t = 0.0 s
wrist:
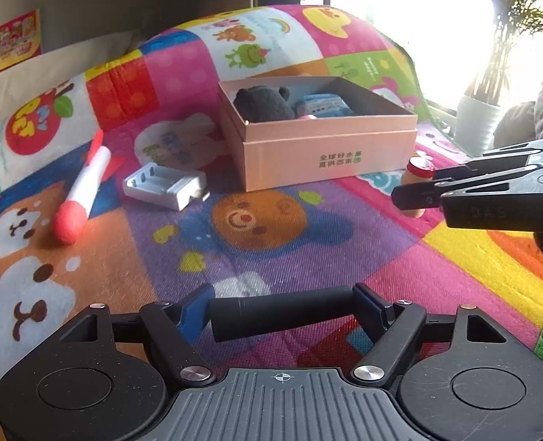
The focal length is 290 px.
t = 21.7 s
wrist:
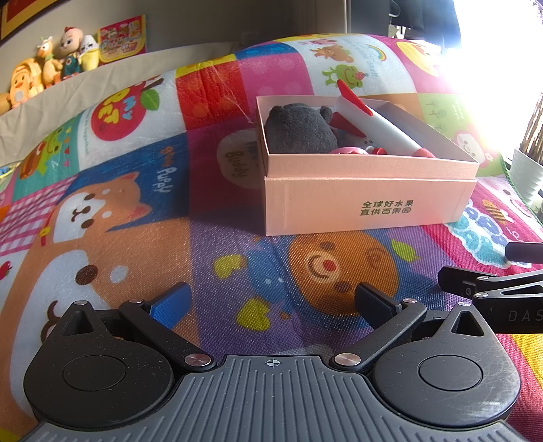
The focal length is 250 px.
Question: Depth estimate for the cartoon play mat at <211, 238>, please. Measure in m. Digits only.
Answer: 0.197

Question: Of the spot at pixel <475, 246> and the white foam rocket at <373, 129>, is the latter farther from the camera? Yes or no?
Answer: Yes

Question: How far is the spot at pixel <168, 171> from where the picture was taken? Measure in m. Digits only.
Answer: 0.296

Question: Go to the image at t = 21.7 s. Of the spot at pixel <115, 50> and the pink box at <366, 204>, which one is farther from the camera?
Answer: spot at pixel <115, 50>

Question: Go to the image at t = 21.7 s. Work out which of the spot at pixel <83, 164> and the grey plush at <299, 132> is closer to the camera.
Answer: grey plush at <299, 132>

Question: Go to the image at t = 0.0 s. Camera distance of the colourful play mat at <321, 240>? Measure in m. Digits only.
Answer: 0.230

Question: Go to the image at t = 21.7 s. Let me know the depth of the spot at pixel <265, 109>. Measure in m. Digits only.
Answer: 0.309

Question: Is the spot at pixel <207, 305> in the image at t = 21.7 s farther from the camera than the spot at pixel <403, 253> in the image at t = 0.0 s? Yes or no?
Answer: No

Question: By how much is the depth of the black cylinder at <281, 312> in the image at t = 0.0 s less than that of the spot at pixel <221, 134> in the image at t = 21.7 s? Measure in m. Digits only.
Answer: 0.215

